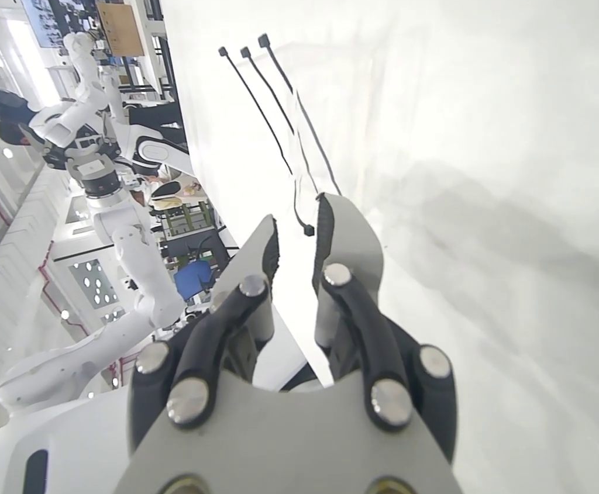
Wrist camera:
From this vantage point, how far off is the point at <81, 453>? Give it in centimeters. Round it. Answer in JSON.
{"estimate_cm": 42}
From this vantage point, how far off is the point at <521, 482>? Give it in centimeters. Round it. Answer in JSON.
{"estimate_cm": 13}
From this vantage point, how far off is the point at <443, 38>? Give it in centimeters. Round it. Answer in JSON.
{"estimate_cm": 9}
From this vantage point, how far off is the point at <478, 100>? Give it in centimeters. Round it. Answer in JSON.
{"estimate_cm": 9}
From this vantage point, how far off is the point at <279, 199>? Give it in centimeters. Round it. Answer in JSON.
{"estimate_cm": 26}
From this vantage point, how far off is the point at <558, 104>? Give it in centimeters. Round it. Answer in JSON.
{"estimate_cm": 7}
